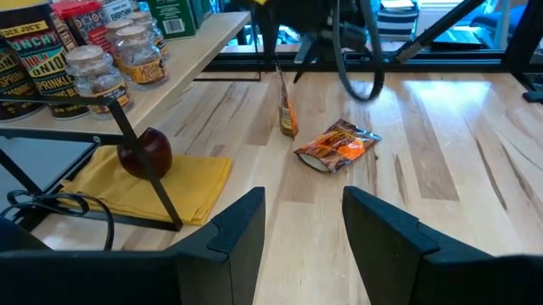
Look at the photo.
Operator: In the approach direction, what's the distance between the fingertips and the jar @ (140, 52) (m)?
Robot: 0.207
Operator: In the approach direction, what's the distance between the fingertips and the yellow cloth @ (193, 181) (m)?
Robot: 0.258
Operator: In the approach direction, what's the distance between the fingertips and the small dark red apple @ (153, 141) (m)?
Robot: 0.259
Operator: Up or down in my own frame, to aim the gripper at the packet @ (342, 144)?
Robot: down
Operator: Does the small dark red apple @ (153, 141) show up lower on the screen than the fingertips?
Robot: no
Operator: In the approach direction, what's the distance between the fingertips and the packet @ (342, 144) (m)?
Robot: 0.297
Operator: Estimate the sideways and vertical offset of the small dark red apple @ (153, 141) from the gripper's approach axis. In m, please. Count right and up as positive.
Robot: (-0.174, -0.053)
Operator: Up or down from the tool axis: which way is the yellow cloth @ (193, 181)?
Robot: down
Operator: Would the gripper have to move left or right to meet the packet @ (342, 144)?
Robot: right
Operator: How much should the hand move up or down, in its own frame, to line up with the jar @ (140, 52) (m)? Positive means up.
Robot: 0.060
